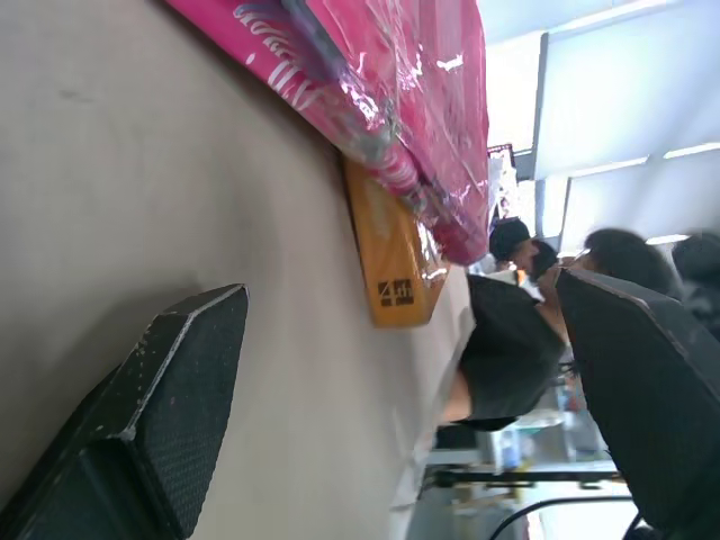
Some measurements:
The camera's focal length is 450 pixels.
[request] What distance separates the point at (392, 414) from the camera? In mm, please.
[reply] 225
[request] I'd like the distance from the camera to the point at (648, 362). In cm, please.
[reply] 6.6
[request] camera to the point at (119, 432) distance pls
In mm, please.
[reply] 55
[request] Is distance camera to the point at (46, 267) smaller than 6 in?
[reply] Yes.
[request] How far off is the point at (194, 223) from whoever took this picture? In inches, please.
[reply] 3.8
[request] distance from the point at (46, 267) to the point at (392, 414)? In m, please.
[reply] 0.186
